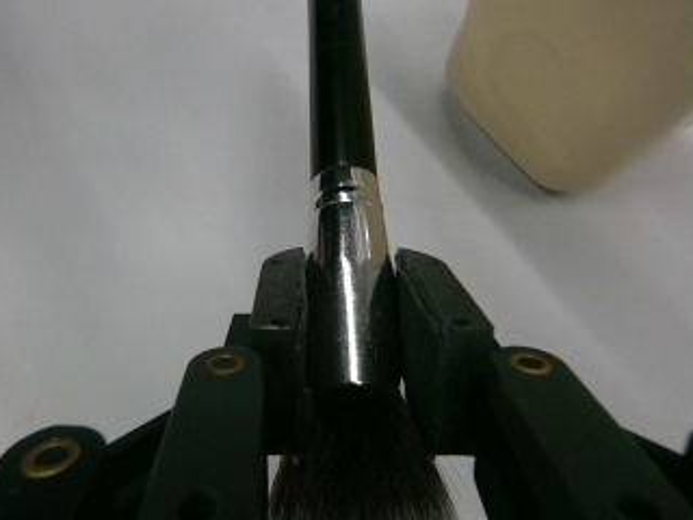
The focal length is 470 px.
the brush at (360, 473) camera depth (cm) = 7
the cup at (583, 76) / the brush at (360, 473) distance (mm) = 130
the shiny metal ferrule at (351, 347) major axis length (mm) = 41
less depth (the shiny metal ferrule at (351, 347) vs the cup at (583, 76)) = shiny metal ferrule
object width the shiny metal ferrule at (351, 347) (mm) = 16
